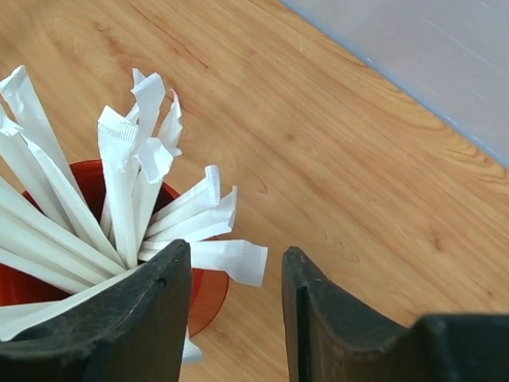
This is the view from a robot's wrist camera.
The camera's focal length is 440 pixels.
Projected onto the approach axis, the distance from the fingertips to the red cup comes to 2.9 centimeters.
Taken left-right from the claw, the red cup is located 11.8 centimeters left.
